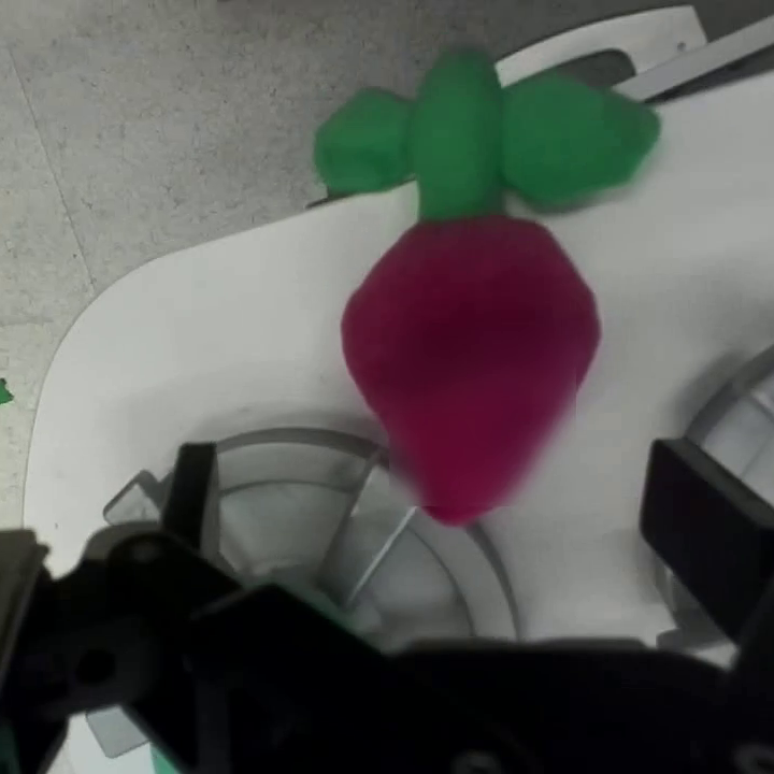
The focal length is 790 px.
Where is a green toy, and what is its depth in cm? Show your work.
Pixel: (549, 138)
Endpoints: (314, 150), (654, 112)
Size in pixels = √((654 − 314)² + (150 − 112)²) = 342 px
Real size ≈ 8.9 cm
Distance from the camera = focal length × real size ÷ size in pixels = 790 × 8.9 ÷ 342 = 20.6 cm
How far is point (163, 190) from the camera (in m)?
0.698
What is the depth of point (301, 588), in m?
0.222
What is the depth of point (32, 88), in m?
0.708
